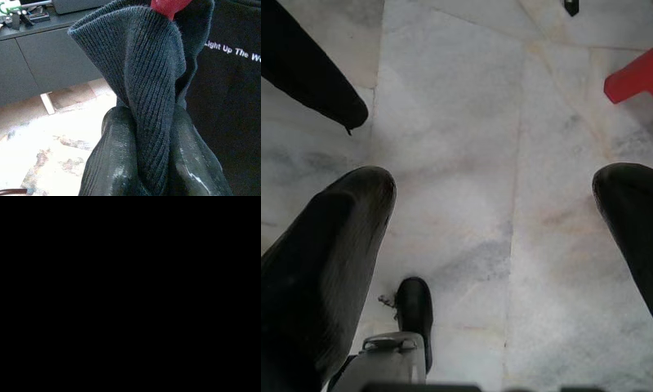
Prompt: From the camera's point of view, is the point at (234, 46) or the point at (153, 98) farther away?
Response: The point at (234, 46).

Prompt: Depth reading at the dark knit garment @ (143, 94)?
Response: 6.3 centimeters.

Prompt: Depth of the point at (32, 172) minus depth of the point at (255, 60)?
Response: 65.9 centimeters.

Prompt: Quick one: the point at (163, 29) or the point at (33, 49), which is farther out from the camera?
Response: The point at (33, 49).

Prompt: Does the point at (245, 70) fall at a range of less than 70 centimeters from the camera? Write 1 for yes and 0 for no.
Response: 1

